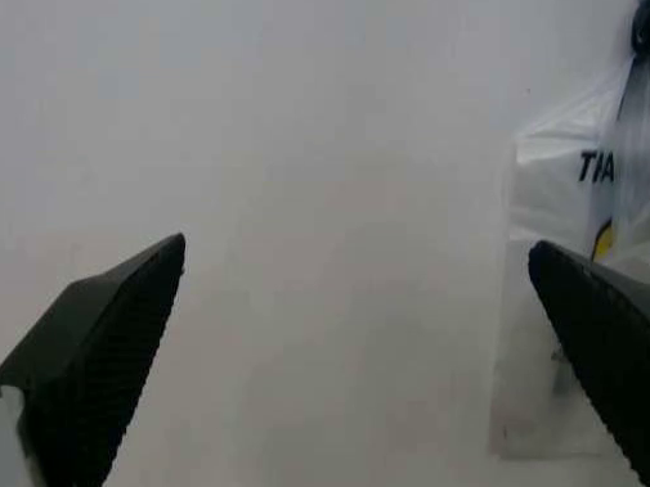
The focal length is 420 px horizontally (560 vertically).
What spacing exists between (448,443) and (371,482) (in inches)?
3.95

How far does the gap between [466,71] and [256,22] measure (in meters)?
0.23

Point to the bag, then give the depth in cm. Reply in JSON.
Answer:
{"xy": [601, 230], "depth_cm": 47.0}

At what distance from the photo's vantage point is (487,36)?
1.474 ft

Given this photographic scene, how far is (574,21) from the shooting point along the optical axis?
45.2cm

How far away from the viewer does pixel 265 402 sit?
19.28 inches

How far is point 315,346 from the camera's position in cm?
48.4

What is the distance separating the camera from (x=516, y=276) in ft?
1.56

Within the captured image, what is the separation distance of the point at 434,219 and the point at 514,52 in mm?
159

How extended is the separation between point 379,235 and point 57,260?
35.6 centimetres

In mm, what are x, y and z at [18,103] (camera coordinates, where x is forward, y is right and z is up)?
(432, -320, 110)

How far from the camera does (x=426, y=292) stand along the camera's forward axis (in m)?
0.48

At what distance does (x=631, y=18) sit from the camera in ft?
1.49

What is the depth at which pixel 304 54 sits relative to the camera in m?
0.44

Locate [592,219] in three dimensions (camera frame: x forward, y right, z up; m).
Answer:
(0.467, 0.298, 0.020)

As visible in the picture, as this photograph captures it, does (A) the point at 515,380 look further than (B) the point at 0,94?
Yes
